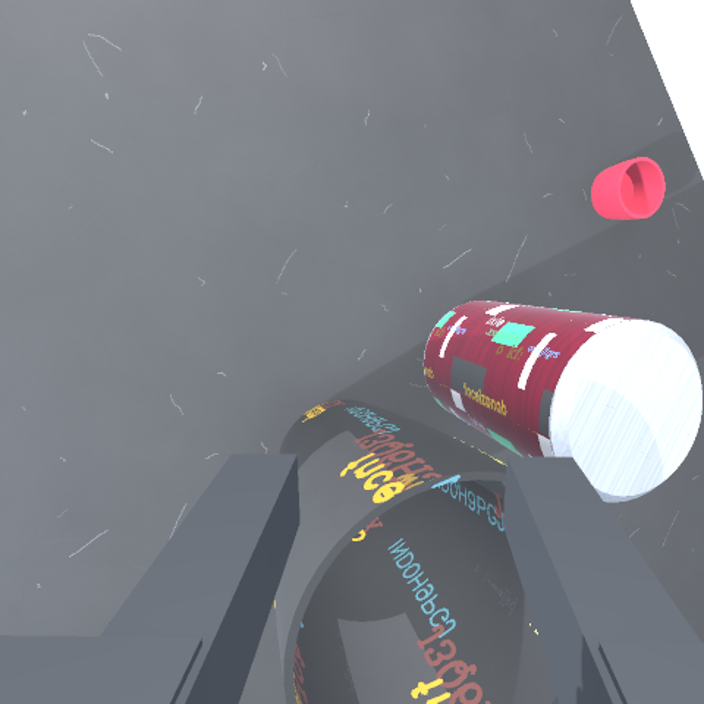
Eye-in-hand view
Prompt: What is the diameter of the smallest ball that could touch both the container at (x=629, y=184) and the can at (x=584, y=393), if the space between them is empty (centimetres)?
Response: 7.8

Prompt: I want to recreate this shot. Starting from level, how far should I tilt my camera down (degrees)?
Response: 73

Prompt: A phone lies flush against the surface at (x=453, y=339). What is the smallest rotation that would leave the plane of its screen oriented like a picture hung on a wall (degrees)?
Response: 0

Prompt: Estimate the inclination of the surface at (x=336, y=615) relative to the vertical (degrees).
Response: 6

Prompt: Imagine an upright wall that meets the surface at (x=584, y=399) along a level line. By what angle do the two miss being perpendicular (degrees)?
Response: 0

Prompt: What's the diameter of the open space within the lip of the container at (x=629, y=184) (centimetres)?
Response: 2.9

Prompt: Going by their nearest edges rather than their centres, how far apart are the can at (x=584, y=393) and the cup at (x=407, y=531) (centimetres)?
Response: 1.3

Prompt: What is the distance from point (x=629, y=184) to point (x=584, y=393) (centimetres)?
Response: 19.0

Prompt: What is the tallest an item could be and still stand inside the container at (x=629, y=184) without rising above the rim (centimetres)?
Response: 2.0

